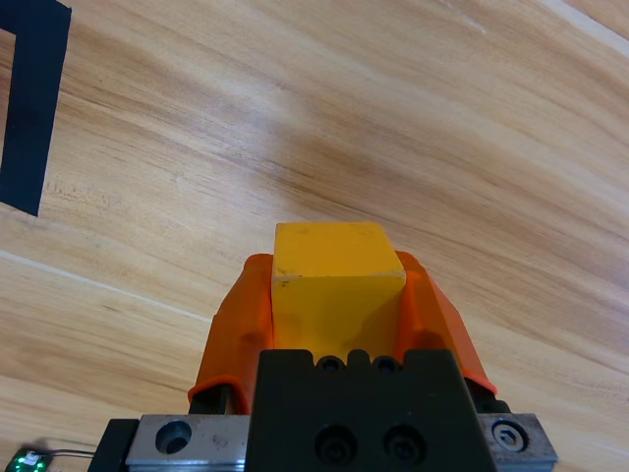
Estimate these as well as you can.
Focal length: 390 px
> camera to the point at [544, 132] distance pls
Its depth is about 19.1cm.
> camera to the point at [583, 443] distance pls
Its depth is about 29.3cm.
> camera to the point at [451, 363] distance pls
Its depth is about 8.0cm.
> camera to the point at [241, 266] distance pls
Its depth is about 21.7cm.
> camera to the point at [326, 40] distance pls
Its depth is about 17.1cm.
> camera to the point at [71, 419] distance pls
Its depth is about 26.1cm.
